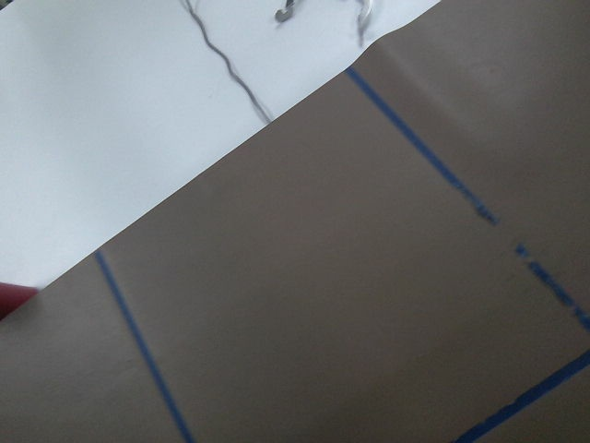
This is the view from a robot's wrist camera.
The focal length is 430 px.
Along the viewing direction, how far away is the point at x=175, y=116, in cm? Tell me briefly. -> The camera sees the point at x=175, y=116 at a depth of 71.1 cm.
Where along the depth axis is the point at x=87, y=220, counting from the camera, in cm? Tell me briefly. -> The range from the camera to the point at x=87, y=220 is 69.8 cm.
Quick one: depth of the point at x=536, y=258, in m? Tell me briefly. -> From the viewpoint of this photo, the point at x=536, y=258 is 0.422 m away.
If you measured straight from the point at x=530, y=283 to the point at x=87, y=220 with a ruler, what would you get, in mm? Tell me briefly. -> The real-world distance between the point at x=530, y=283 and the point at x=87, y=220 is approximately 637 mm.
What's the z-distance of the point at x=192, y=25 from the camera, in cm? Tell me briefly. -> The z-distance from the camera to the point at x=192, y=25 is 75.5 cm.
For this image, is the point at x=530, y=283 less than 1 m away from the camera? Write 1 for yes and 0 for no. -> 1
